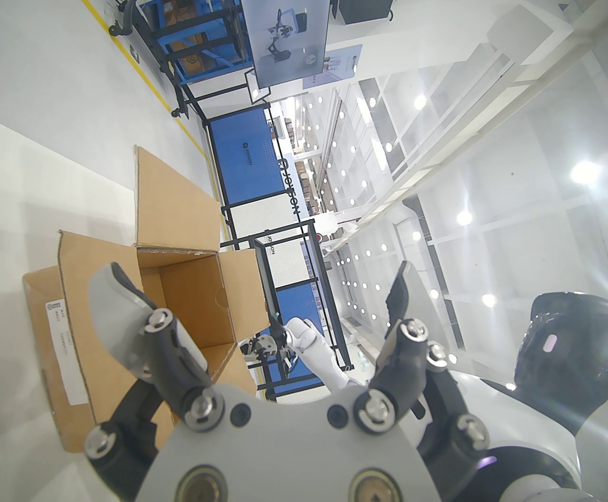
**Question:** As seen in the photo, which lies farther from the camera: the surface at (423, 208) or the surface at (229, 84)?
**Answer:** The surface at (423, 208)

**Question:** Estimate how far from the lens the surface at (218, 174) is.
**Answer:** Around 11.3 ft

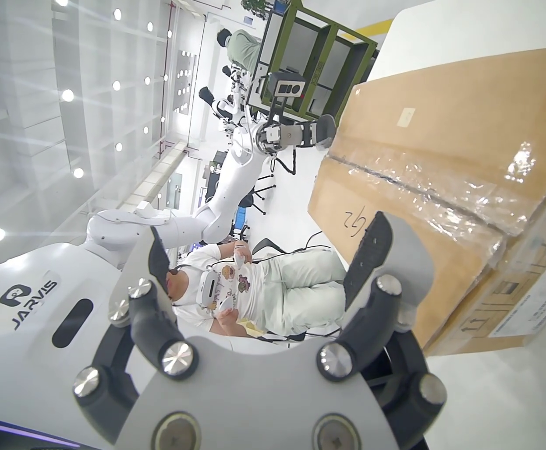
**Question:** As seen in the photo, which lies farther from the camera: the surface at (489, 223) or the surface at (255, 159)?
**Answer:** The surface at (255, 159)

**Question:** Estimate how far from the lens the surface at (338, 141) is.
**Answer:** Around 1.2 ft

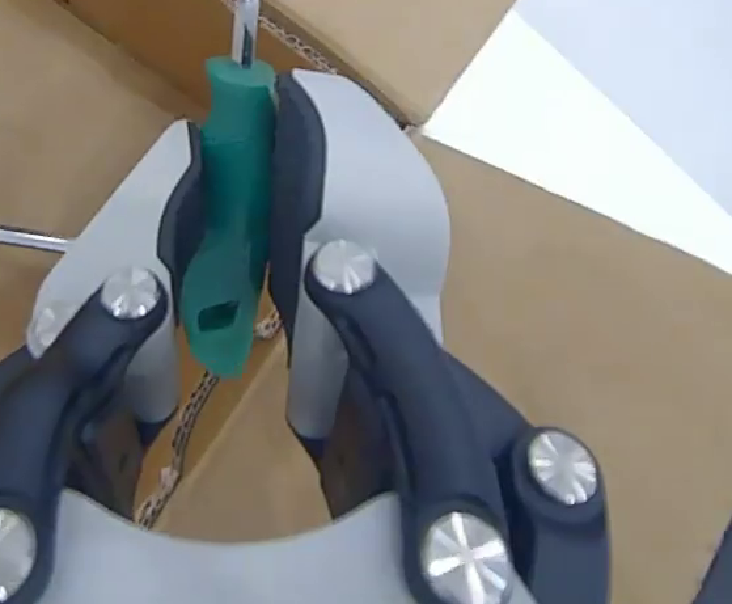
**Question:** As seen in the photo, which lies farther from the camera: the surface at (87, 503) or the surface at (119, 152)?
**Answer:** The surface at (119, 152)

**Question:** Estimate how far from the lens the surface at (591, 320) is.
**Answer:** Around 0.6 ft

